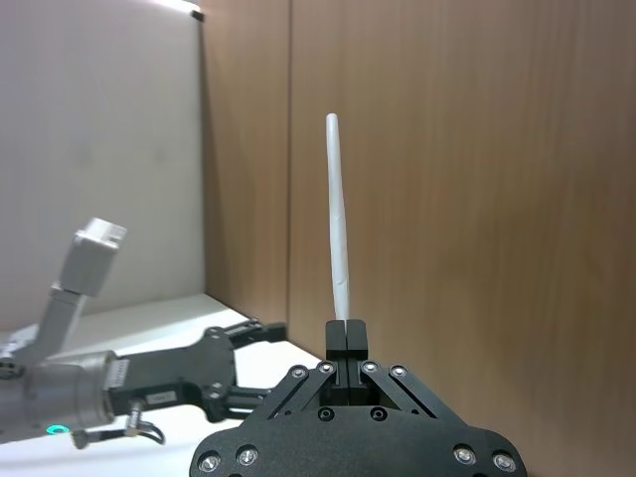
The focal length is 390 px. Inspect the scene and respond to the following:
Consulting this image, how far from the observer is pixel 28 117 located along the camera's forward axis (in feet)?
2.303

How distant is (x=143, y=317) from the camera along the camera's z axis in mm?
833

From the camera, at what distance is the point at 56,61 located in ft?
2.340

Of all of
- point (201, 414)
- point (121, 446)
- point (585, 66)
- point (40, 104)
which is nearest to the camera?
point (585, 66)

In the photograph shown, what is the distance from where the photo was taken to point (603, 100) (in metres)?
0.331

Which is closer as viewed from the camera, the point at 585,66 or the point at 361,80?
the point at 585,66

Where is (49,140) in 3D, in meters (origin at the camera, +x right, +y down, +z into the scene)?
(-0.510, -0.185, 0.728)

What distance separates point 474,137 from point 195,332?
0.613 meters

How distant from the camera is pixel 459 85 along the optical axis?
432mm

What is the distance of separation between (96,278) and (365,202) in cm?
37.7

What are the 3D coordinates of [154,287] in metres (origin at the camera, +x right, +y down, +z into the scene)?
(-0.391, 0.116, 0.920)

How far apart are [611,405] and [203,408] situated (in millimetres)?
360

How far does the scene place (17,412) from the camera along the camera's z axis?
0.913ft

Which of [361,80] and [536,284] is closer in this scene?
[536,284]

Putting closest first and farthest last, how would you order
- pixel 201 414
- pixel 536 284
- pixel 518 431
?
pixel 536 284 < pixel 518 431 < pixel 201 414

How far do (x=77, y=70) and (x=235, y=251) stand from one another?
46.7 cm

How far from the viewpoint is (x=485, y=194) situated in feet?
1.382

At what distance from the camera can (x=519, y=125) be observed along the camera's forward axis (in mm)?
387

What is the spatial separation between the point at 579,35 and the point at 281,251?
53.7cm

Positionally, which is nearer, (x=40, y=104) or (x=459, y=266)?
(x=459, y=266)

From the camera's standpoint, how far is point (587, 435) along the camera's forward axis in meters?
0.370

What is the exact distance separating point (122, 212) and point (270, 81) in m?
0.429

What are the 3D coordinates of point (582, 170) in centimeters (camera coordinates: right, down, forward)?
(23.7, -6.2, 34.8)
